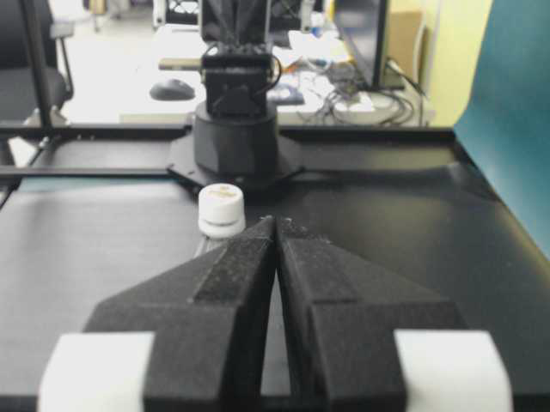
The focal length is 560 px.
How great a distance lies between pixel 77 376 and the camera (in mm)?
68

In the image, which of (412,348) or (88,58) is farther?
(88,58)

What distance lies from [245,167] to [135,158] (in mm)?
231

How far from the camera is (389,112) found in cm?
126.5

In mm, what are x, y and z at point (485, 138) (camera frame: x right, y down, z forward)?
(341, -121, 890)

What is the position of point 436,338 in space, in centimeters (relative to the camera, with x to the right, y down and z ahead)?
(2.2, 1.6, 7.4)

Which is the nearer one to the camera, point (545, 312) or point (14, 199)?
point (545, 312)

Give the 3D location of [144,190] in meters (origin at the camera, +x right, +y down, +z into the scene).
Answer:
(-0.186, -0.036, 0.821)

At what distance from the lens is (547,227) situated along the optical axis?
2.283 feet

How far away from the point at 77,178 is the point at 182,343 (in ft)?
2.748

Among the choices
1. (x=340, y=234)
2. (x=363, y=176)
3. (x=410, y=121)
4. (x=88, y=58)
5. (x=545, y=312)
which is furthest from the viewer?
(x=88, y=58)

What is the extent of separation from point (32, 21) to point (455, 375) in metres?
1.127

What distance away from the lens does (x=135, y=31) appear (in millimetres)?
5130

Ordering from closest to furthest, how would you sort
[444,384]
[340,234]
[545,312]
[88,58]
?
1. [444,384]
2. [545,312]
3. [340,234]
4. [88,58]

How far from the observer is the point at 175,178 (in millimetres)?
849

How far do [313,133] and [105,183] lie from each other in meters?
0.367

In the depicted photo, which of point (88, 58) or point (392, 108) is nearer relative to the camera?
point (392, 108)

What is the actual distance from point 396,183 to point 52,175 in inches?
20.79

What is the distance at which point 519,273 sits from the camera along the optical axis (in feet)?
2.062

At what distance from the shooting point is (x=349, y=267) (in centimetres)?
10.7

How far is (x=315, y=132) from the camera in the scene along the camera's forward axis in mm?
984

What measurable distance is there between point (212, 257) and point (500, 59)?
2.790 ft

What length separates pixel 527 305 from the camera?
58.1 centimetres
